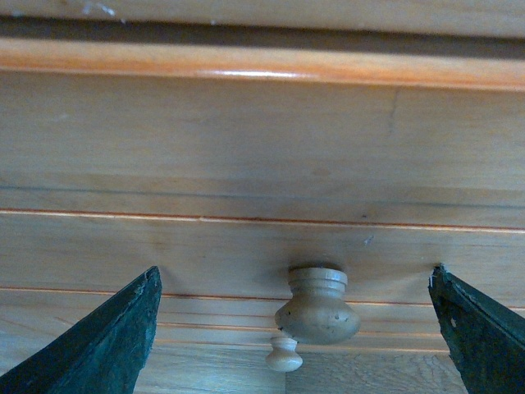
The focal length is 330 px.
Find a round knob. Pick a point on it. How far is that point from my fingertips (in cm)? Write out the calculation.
Where the fingertips would meet: at (288, 274), depth ≈ 10.0 cm
Round knob: at (283, 359), depth ≈ 21.7 cm
Ahead = object depth - fingertip depth = 21.7 - 10.0 = 11.7 cm
Right of the fingertips ≈ 0.6 cm
Down from the fingertips ≈ 8.3 cm
Total distance = √(ahead² + right² + down²) = √(11.7² + 0.6² + 8.3²) = 14.4 cm
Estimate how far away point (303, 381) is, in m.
0.373
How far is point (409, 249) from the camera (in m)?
0.087
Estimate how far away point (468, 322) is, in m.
0.082
